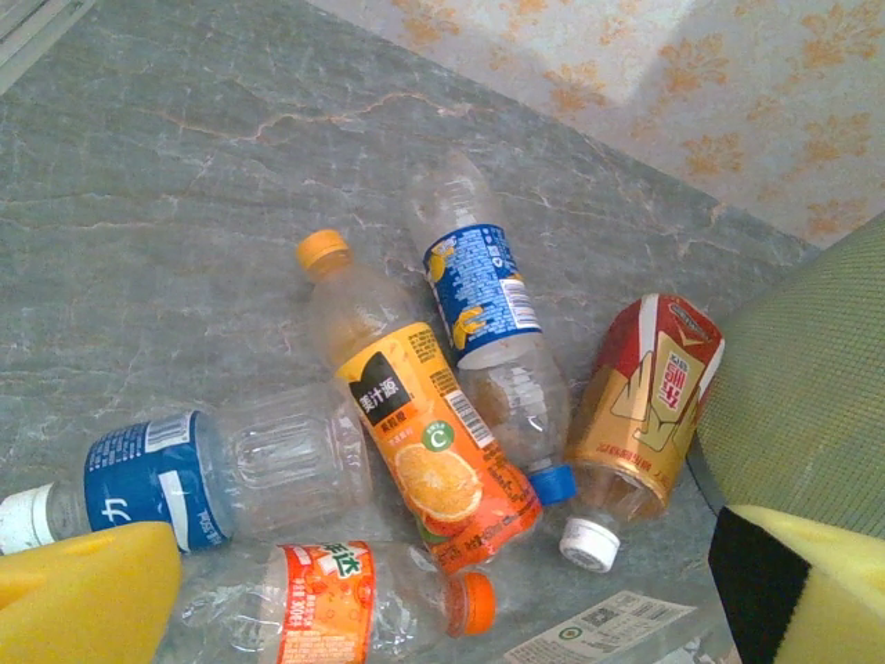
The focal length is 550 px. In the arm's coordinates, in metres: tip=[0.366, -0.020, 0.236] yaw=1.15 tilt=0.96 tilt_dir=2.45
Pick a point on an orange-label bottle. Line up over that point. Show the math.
Orange-label bottle: at (472, 501)
Spot straight below the gripper: (310, 575)
Offset right in the image ≈ 0.076 m
Offset up in the image ≈ 0.034 m
Image right, in the arm's axes = (cos(yaw), sin(yaw)) = (cos(1.15), sin(1.15)) = (0.408, 0.913)
Image up, in the arm's axes = (-sin(yaw), cos(yaw)) = (-0.913, 0.408)
Move = offset right × image right + offset up × image up = 0.076 × (0.408, 0.913) + 0.034 × (-0.913, 0.408) = (0.000, 0.083) m
Target = tip + move = (0.366, -0.020) + (0.000, 0.083) = (0.366, 0.063) m
Distance to move = √(0.000² + 0.083²) = 0.083 m
Already lined up (within 0.02 m)? 0.083 ≥ 0.02, so no
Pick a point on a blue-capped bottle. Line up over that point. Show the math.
Blue-capped bottle: at (512, 379)
Spot straight below the gripper: (310, 575)
Offset right in the image ≈ 0.107 m
Offset up in the image ≈ 0.105 m
Image right, in the arm's axes = (cos(yaw), sin(yaw)) = (cos(1.15), sin(1.15)) = (0.408, 0.913)
Image up, in the arm's axes = (-sin(yaw), cos(yaw)) = (-0.913, 0.408)
Move = offset right × image right + offset up × image up = 0.107 × (0.408, 0.913) + 0.105 × (-0.913, 0.408) = (-0.052, 0.141) m
Target = tip + move = (0.366, -0.020) + (-0.052, 0.141) = (0.314, 0.121) m
Distance to move = √((-0.052)² + 0.141²) = 0.150 m
Already lined up (within 0.02 m)? 0.150 ≥ 0.02, so no
